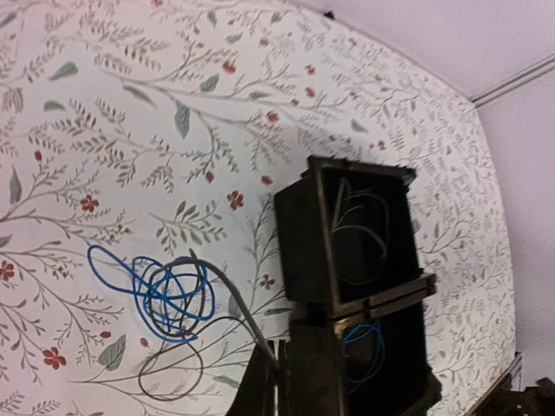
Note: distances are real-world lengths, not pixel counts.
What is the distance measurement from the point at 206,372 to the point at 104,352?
0.085 m

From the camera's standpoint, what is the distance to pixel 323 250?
0.205m

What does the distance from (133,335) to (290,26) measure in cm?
41.4

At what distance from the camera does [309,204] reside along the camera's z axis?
8.92 inches

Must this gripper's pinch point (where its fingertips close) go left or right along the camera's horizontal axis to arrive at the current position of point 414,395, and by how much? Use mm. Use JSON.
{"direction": "right", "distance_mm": 141}

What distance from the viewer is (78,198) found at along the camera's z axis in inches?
7.83

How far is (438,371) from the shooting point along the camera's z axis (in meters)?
0.349

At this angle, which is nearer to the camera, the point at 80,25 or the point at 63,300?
the point at 63,300

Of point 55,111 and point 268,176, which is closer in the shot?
point 55,111

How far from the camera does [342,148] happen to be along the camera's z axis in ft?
1.142

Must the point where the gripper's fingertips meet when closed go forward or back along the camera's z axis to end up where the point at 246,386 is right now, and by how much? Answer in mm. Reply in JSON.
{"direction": "back", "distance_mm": 27}

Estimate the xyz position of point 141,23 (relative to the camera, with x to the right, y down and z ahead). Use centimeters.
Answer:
(-14.5, -19.7, 25.9)

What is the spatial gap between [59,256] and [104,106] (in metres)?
0.134

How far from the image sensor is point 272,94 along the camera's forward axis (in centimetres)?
31.7

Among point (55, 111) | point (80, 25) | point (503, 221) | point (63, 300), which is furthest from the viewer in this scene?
point (503, 221)

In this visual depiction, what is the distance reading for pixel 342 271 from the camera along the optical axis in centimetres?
29.5

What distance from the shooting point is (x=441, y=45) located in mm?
510

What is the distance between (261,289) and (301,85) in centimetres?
24.2

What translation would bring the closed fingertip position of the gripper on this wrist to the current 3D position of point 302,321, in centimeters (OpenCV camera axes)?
(2.4, 5.3, 15.4)

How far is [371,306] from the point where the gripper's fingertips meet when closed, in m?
0.143

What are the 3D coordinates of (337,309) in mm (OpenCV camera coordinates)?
(44, 73, 193)

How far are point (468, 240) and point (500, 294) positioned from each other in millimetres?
202

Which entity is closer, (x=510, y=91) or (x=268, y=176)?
(x=268, y=176)

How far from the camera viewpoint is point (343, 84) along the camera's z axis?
15.15 inches

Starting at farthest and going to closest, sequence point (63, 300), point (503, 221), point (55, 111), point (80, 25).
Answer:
point (503, 221) → point (80, 25) → point (55, 111) → point (63, 300)

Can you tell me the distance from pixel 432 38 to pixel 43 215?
27.38 inches

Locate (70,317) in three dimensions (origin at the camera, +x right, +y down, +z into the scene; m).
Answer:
(-0.154, 0.086, 0.175)
